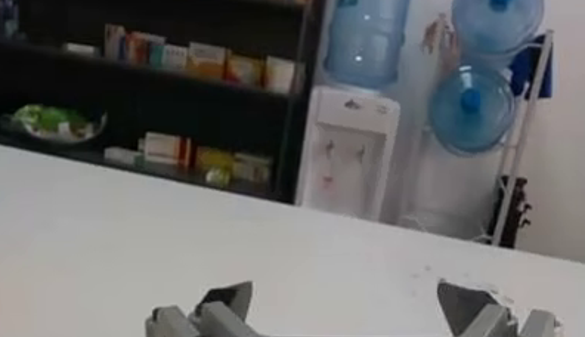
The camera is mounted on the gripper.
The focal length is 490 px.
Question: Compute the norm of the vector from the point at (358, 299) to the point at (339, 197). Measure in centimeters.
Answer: 123.0 cm

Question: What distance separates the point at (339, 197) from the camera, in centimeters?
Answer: 170.0 cm

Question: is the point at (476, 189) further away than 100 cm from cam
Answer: yes

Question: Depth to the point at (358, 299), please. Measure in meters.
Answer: 0.474 m

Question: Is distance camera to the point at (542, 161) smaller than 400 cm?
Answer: yes

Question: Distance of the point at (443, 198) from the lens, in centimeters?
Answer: 196.7 cm

